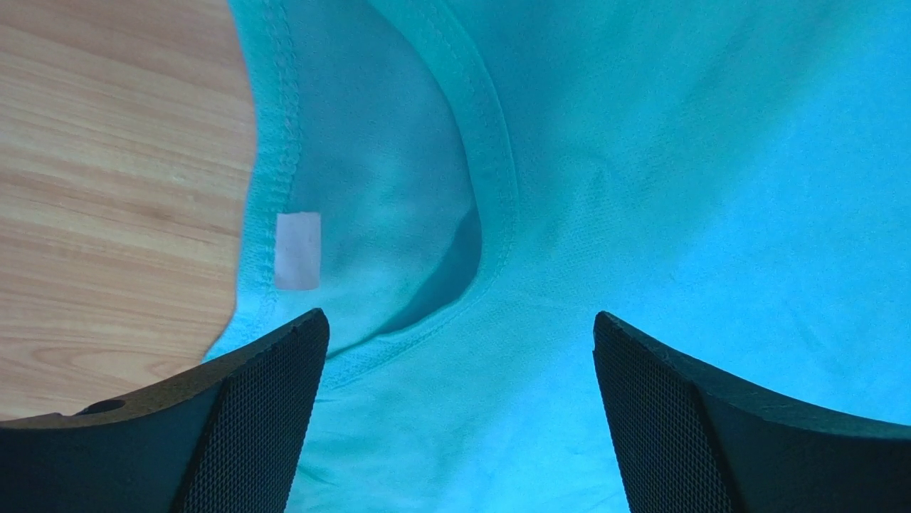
Prompt: In the camera frame (x right, y down, z forward), what are the coordinates of the small white label if the origin is placed at the point where the gripper's fingertips meet? Use centimeters.
Response: (-5.5, -3.1, 1.0)

